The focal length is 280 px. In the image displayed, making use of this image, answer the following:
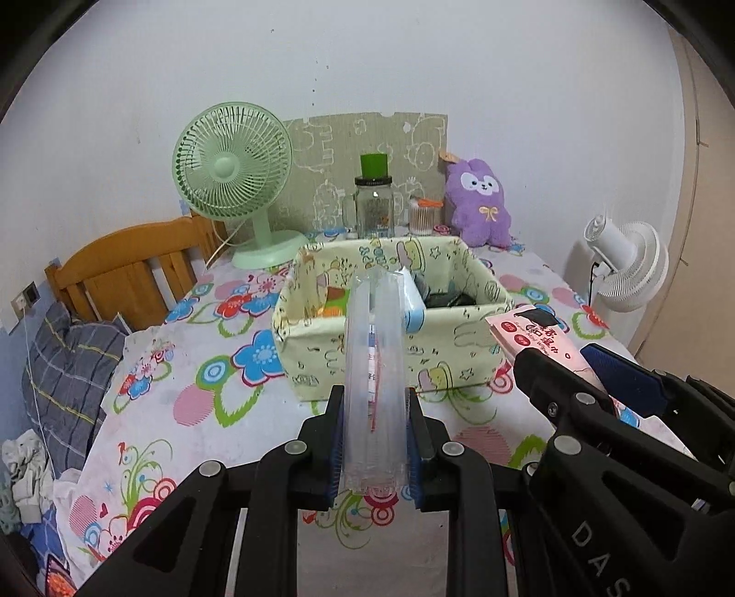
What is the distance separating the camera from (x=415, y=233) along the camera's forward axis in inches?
24.12

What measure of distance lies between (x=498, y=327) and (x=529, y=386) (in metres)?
0.036

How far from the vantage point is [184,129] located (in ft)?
1.013

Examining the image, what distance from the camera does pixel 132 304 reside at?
2.307 ft

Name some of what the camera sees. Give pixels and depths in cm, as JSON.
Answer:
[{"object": "pink pack", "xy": [533, 335], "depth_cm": 12.3}, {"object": "green lid", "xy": [374, 166], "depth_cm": 47.0}, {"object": "pale yellow fabric storage box", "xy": [448, 348], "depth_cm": 22.9}, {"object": "green desk fan", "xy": [230, 175], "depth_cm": 36.8}, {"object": "purple plush rabbit", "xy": [480, 202], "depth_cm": 52.2}]

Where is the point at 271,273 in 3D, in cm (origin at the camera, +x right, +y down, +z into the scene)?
(-18.6, -9.0, 50.0)

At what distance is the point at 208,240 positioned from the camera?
0.607 metres

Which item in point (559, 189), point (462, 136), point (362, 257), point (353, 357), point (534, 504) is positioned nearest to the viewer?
point (534, 504)

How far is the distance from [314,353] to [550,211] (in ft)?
2.582

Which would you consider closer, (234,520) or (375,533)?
(234,520)

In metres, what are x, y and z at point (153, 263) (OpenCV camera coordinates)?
(-0.653, -0.174, 0.652)

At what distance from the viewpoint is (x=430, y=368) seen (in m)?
0.241

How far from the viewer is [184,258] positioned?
2.123ft

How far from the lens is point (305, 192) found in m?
0.612

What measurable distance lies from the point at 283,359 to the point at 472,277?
0.203 m

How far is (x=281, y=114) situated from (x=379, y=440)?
0.678m

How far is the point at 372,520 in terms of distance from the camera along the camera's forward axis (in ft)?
0.563

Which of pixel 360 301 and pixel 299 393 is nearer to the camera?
pixel 360 301
